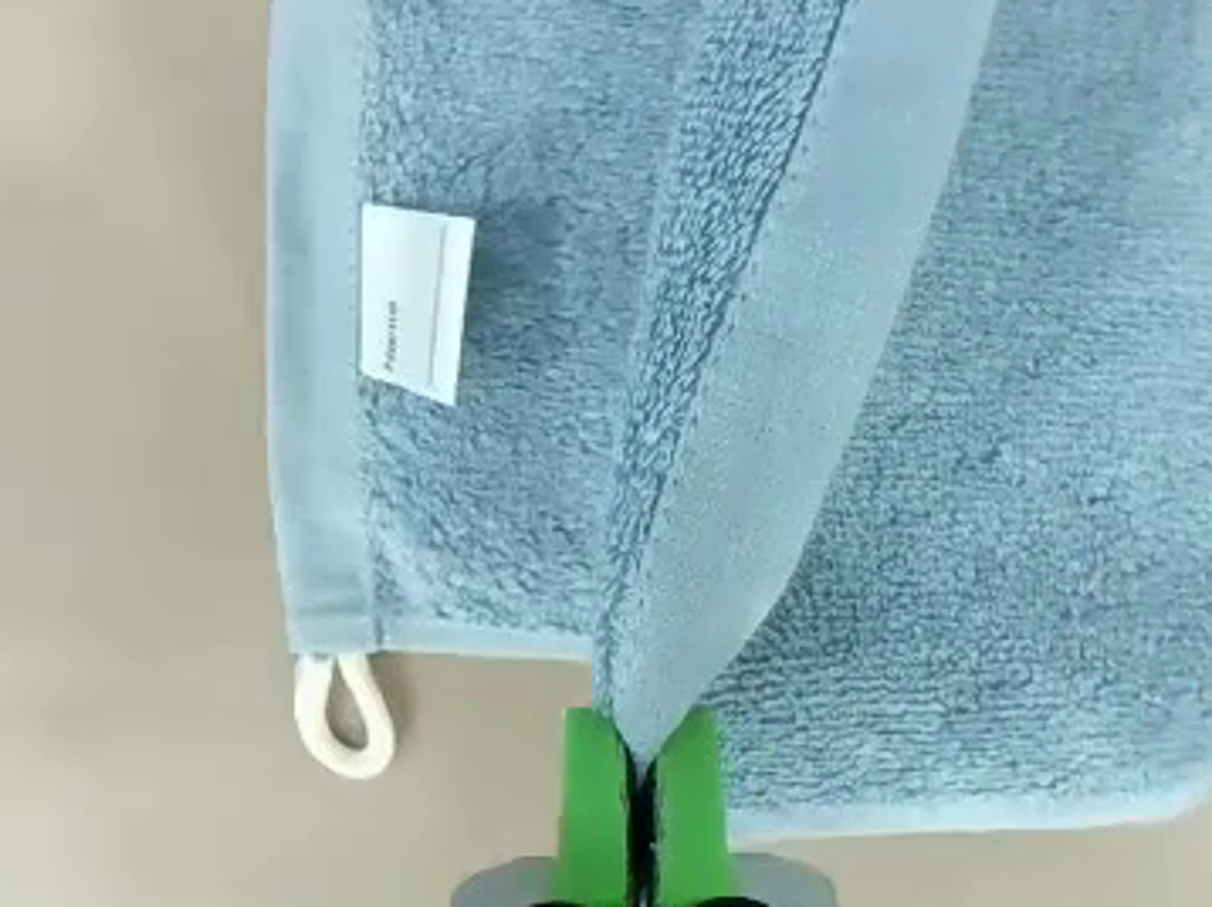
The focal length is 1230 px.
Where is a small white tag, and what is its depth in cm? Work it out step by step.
Location: (418, 252)
Edges: (401, 386), (419, 214)
Apparent size = sqrt((419 - 401)^2 + (386 - 214)^2) = 173 px
Physical size: about 3.1 cm
Distance from the camera = focal length * physical size / apparent size = 1230 * 3.1 / 173 = 22.0 cm
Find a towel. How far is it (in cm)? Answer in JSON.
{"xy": [1071, 309], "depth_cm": 19.3}
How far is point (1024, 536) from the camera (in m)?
0.206
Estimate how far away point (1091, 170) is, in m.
0.186
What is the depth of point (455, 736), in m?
0.244
